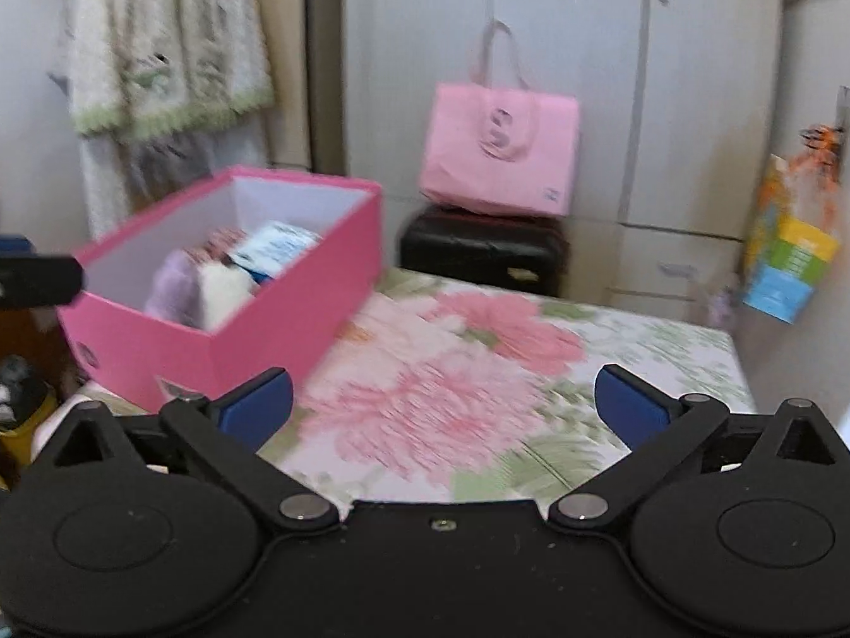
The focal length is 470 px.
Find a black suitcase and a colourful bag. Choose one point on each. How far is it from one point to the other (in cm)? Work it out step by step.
Black suitcase: at (499, 251), depth ≈ 94.1 cm
Colourful bag: at (499, 151), depth ≈ 95.5 cm
Difference across the image ≈ 20.8 cm
Depth difference = 95.5 - 94.1 = 1.4 cm
Distance = sqrt(difference across the image^2 + depth difference^2) = sqrt(20.8^2 + 1.4^2) = 20.8 cm
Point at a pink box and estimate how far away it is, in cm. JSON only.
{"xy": [138, 357], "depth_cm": 27.7}
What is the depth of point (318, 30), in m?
1.178
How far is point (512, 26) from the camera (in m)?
0.939
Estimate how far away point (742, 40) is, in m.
0.821
